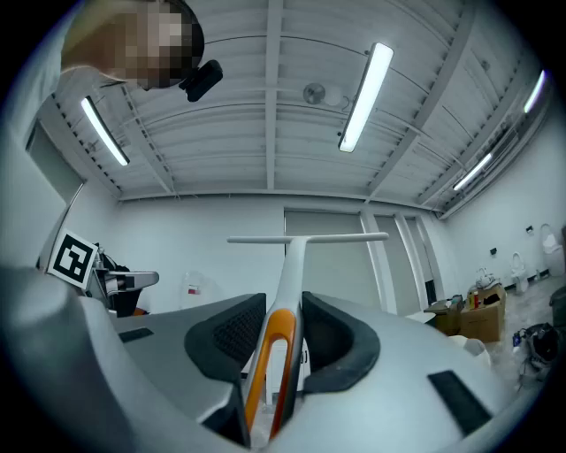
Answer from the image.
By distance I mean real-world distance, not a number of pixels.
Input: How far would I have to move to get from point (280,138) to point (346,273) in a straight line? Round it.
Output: Straight-line distance, point (280,138) to point (346,273): 2.2 m.
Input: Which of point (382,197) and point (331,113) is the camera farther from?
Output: Comparing point (382,197) with point (331,113), the object at greater depth is point (382,197).
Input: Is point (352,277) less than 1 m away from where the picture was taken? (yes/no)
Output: No
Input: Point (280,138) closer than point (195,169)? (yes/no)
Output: Yes
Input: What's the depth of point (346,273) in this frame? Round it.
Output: In this image, the depth of point (346,273) is roughly 1.9 m.
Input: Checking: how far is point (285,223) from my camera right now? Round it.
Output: In this image, the depth of point (285,223) is roughly 2.2 m.
